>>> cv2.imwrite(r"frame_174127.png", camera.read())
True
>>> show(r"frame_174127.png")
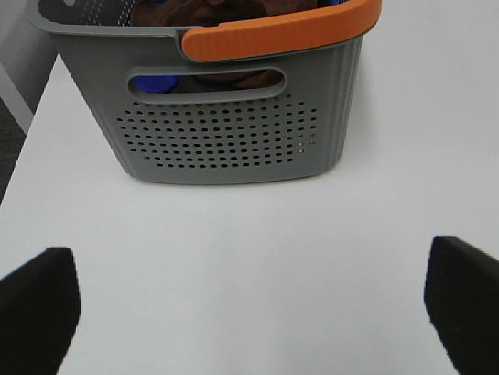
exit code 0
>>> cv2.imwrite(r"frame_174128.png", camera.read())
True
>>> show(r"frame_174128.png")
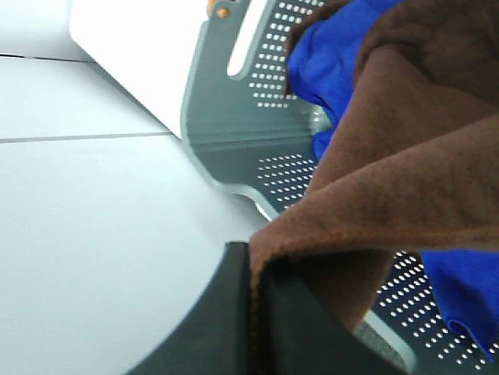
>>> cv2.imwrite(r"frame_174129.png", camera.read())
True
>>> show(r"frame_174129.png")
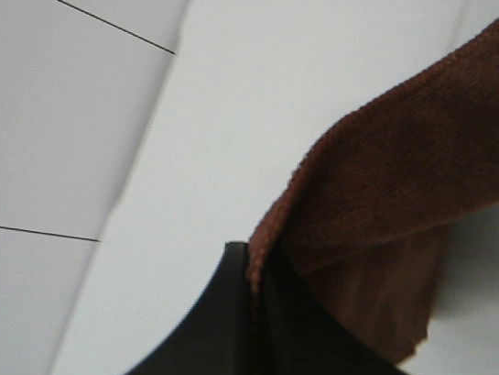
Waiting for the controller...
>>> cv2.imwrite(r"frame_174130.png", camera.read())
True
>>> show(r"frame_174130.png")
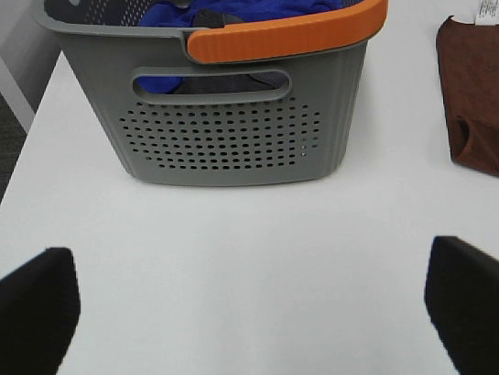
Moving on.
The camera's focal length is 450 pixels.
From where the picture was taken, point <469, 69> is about 53.4 cm away.
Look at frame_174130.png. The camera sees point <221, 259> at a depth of 40.7 cm.
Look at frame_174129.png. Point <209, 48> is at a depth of 66.0 cm.
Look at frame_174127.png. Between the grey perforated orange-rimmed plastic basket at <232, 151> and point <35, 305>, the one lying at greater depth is the grey perforated orange-rimmed plastic basket at <232, 151>.
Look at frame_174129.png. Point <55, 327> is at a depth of 74.5 cm.
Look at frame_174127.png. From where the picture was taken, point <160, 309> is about 38.4 cm away.
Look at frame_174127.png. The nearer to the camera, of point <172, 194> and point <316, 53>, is point <316, 53>.
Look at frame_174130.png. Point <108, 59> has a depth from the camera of 32.4 cm.
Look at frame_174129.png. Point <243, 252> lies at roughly 11.0 cm from the camera.
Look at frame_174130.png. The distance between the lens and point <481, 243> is 39.9 cm.
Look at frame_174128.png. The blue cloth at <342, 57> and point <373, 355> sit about 39.7 cm from each other.
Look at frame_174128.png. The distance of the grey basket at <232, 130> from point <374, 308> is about 21.0 cm.
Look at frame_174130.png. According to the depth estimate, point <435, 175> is 44.6 cm from the camera.
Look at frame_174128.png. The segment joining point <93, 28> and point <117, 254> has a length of 53.9 cm.
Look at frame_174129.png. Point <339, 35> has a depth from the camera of 46.6 cm.
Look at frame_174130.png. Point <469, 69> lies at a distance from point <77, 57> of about 44.1 cm.
